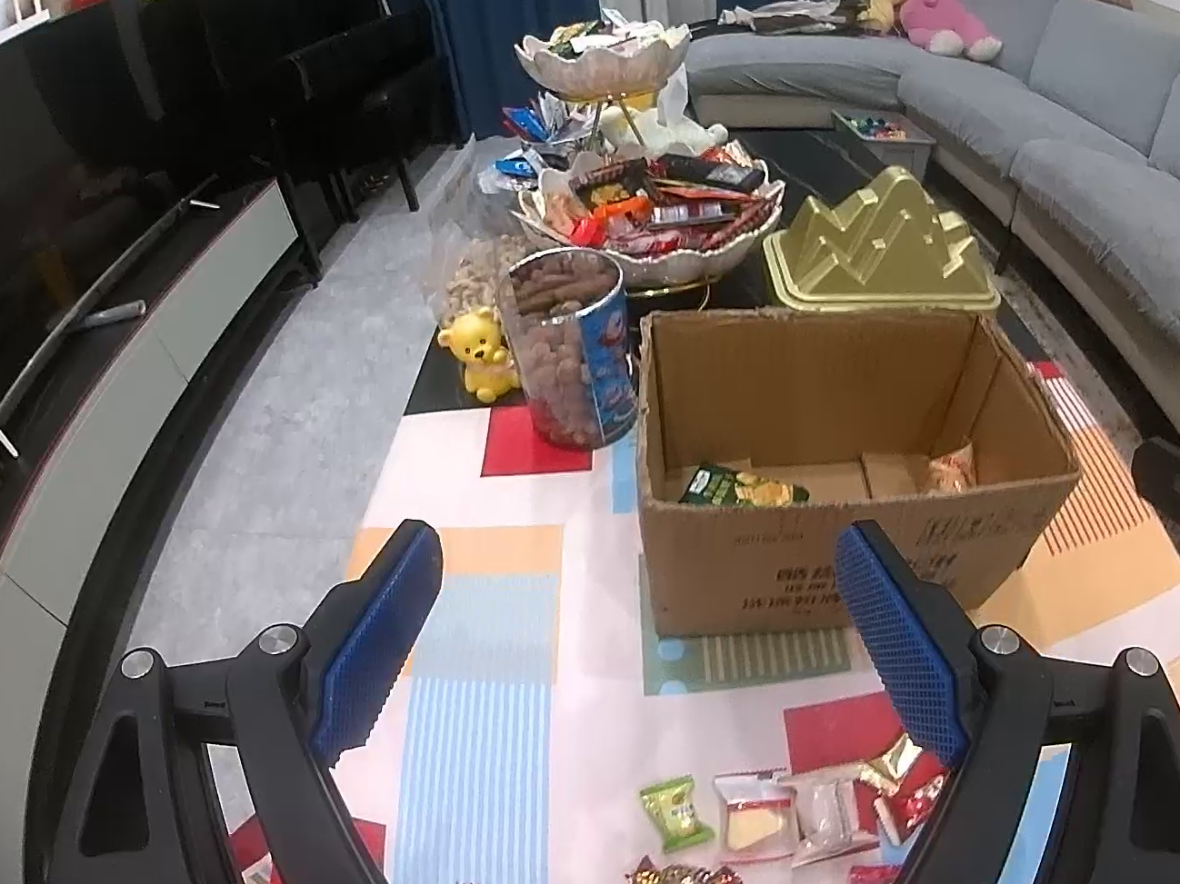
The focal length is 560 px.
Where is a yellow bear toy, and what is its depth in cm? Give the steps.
Position in the image: (475, 337)
Edges: (459, 315), (505, 394)
Size in pixels = sqrt((505 - 459)**2 + (394 - 315)**2) = 91 px
Real size ~ 8.4 cm
Depth = focal length * real size / size in pixels = 560 * 8.4 / 91 = 51.7 cm
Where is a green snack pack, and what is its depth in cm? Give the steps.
Position in the image: (713, 485)
Edges: (688, 483), (808, 492)
Size in pixels = sqrt((808 - 688)**2 + (492 - 483)**2) = 120 px
Real size ~ 8.7 cm
Depth = focal length * real size / size in pixels = 560 * 8.7 / 120 = 40.6 cm
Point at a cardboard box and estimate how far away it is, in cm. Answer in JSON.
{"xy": [844, 407], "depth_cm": 37.8}
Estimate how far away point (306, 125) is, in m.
1.45
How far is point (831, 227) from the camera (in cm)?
41.2
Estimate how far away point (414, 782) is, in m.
0.26
